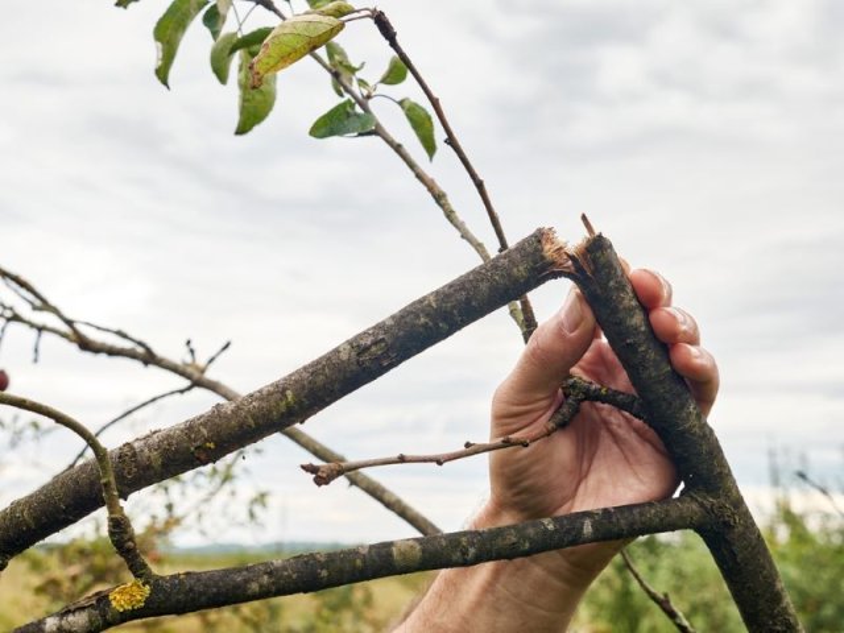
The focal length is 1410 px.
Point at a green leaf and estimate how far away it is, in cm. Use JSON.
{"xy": [293, 42], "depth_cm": 66.8}
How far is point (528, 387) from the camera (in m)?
0.804
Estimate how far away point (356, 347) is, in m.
0.681
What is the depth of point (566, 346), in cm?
76.0
